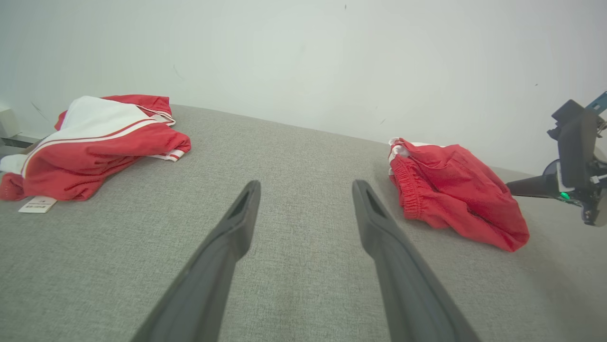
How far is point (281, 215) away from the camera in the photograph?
259 millimetres

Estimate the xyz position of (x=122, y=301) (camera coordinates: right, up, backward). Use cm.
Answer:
(-14.2, -9.2, -17.2)

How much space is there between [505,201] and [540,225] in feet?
0.564

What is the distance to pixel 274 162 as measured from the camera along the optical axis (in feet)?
1.105

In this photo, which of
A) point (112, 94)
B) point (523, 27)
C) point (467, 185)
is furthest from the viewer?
point (112, 94)

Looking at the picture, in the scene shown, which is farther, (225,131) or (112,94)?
(112,94)

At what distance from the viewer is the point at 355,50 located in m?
0.578

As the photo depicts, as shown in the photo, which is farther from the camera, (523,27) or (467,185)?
(523,27)

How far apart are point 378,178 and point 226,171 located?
0.723ft

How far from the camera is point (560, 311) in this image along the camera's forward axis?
0.763 feet

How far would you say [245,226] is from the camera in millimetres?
84

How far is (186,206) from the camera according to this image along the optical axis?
24.5cm

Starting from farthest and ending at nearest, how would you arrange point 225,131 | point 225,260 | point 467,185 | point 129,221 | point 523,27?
point 523,27, point 225,131, point 467,185, point 129,221, point 225,260

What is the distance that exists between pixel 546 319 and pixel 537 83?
66.6 cm

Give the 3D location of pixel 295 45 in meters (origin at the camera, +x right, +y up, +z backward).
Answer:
(-0.025, 0.342, -0.577)

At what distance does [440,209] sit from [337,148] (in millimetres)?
202

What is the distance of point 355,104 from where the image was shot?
0.649 m

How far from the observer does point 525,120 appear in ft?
2.123

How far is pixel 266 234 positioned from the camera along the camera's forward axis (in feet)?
0.778

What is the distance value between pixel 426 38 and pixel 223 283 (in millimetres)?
699

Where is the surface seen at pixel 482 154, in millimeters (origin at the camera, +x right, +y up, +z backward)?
(547, 87, -707)

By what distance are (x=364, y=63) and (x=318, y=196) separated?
0.461 meters

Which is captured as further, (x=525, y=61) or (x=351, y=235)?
(x=525, y=61)
